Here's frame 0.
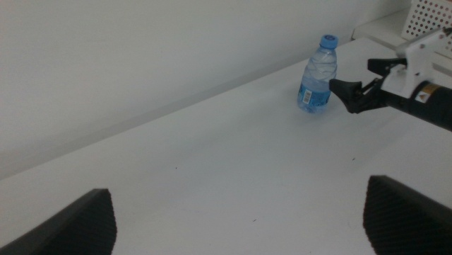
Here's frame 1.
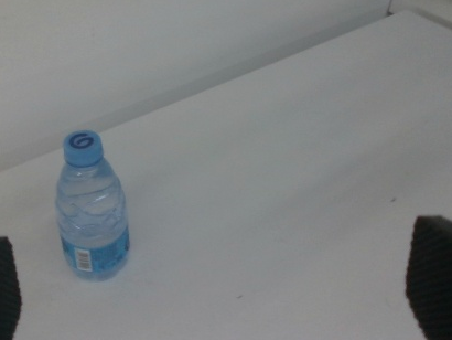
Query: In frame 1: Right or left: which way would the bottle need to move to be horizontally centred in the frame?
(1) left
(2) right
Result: 2
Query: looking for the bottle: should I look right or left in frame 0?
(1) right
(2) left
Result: 1
